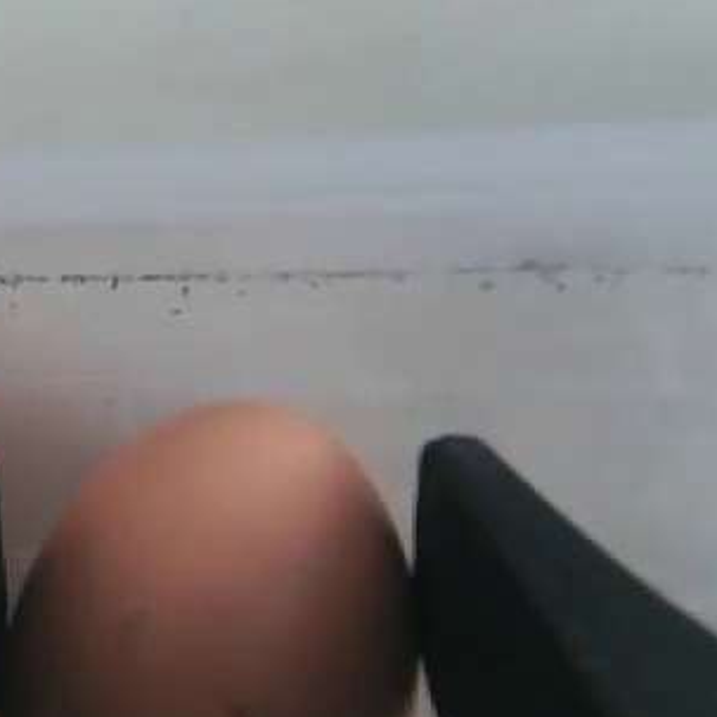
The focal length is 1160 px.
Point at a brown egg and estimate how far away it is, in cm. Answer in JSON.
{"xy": [211, 644], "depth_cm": 10.1}
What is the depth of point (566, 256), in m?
0.143
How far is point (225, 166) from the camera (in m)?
0.156
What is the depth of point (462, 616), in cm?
10.3
